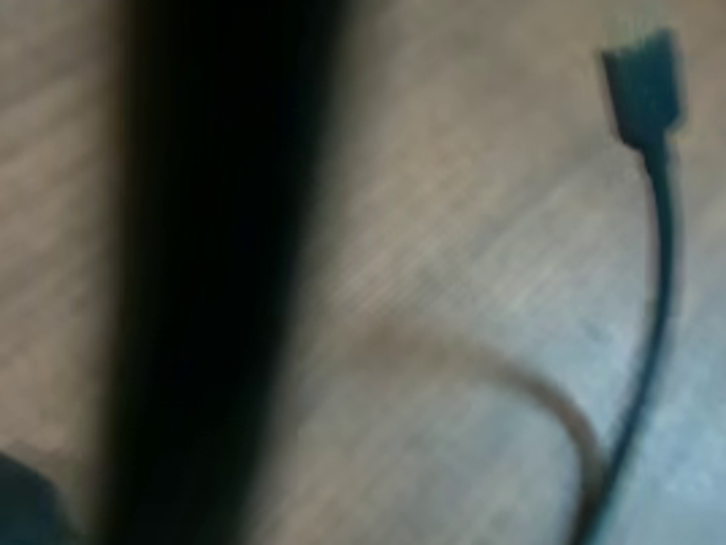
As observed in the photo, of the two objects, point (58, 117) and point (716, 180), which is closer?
point (58, 117)

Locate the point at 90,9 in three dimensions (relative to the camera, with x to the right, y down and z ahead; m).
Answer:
(-0.069, -0.068, 0.238)

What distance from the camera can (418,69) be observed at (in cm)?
25.4

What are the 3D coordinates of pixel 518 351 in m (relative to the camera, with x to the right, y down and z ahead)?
(0.038, 0.019, 0.210)

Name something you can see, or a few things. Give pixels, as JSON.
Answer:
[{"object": "cables", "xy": [659, 313]}]

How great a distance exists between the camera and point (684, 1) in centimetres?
30.3

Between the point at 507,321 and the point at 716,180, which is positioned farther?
the point at 716,180

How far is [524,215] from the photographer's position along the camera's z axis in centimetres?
23.4

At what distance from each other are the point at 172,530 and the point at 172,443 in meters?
0.02

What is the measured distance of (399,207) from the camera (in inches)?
8.89

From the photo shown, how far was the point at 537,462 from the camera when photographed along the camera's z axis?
19.6 cm

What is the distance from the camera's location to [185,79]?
0.23m

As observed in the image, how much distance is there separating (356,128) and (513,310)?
65 mm

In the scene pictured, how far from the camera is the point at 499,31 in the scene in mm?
271

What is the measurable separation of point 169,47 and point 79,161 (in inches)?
1.70

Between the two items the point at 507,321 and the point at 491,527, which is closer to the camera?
the point at 491,527

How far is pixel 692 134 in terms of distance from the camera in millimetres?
266

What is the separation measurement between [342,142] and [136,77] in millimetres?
53
